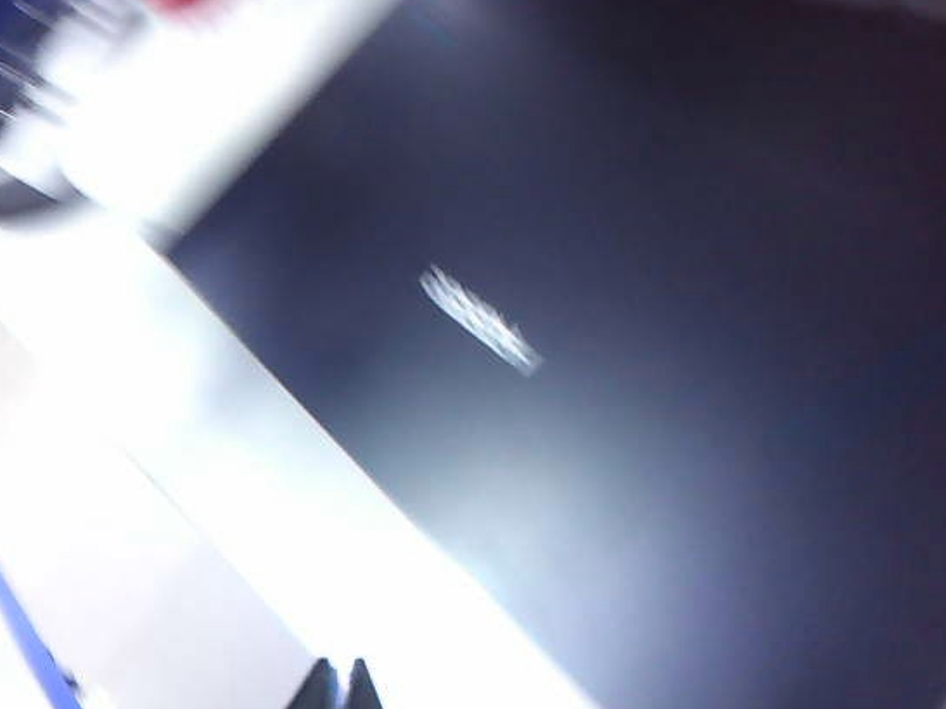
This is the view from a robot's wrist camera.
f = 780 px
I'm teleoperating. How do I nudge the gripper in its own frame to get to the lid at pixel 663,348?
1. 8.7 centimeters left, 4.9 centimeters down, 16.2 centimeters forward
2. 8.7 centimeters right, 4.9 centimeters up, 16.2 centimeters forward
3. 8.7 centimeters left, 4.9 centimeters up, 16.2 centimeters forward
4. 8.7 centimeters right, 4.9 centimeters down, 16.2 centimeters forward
4
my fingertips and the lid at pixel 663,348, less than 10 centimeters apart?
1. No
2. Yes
1
